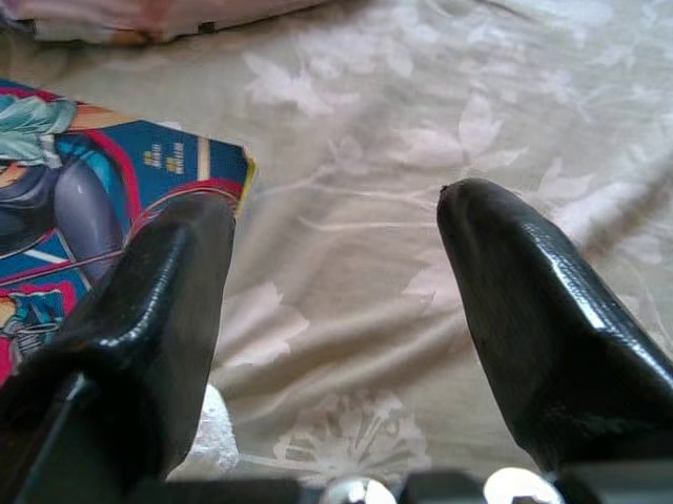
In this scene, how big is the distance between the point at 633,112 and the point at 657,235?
9.3cm

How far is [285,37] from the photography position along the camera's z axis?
0.861 ft

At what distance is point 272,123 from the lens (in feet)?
0.768

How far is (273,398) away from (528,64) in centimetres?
26.8

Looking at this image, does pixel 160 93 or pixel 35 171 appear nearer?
pixel 35 171

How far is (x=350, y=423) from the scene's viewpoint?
175mm

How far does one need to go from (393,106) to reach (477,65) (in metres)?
0.073

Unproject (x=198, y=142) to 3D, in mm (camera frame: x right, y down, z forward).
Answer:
(-67, -52, 203)

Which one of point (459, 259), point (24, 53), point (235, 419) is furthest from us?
point (24, 53)

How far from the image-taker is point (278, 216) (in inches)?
8.25

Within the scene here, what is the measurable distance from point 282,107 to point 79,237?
12.6cm

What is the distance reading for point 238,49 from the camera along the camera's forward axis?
0.253 meters

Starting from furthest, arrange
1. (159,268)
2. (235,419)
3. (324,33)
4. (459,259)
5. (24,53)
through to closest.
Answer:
(324,33), (24,53), (235,419), (459,259), (159,268)

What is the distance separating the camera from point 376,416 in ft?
0.581

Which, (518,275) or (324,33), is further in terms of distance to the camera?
(324,33)

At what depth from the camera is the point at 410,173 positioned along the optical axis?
0.233 metres

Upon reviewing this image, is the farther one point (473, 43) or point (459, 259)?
point (473, 43)

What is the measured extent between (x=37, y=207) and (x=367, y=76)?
0.626 ft

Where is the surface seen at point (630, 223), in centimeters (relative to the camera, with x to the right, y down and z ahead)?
(16.7, -1.4, 23.5)

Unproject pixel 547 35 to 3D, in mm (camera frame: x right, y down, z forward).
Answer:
(152, -153, 297)

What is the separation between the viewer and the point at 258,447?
0.167 metres

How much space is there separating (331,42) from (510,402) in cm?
25.4

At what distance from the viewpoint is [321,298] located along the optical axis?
196mm
